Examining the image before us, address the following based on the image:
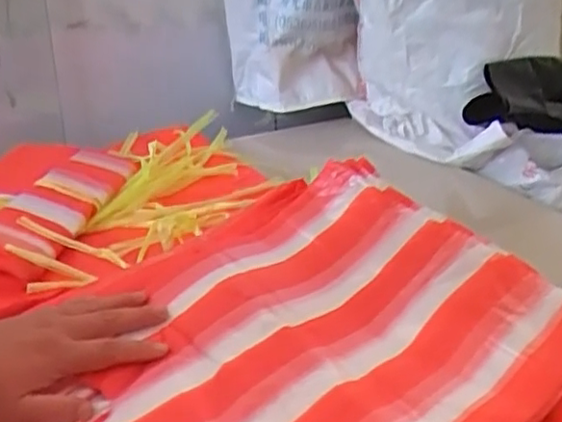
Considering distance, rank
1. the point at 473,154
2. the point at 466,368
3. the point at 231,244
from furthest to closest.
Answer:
the point at 473,154 → the point at 231,244 → the point at 466,368

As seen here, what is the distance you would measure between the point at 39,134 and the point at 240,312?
2.293 ft

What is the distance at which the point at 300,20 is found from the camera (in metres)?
1.057

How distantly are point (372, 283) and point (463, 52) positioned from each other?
23.35 inches

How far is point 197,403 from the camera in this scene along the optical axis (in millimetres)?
443

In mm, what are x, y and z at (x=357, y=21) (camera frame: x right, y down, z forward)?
(137, -338, 1122)

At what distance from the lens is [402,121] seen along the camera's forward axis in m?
1.080

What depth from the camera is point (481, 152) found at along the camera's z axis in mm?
1009

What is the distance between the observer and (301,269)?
585 mm

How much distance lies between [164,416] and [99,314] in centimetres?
12.1

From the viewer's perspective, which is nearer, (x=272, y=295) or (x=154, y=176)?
(x=272, y=295)

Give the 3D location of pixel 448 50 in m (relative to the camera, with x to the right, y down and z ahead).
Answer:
(0.269, -0.257, 1.009)

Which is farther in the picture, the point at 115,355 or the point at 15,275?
the point at 15,275

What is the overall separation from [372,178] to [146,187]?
34.4 centimetres

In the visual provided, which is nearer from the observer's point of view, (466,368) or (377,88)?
(466,368)

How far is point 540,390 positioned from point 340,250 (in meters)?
0.216

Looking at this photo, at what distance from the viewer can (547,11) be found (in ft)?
3.501

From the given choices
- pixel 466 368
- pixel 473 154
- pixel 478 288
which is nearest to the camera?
pixel 466 368

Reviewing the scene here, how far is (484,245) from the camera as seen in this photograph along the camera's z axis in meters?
0.554

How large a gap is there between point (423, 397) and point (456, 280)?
11.8 centimetres

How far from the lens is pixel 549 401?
43.8cm

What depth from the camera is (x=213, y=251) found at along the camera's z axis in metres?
0.604

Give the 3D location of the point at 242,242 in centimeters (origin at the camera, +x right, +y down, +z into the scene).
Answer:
(-3.7, 3.1, 61.8)
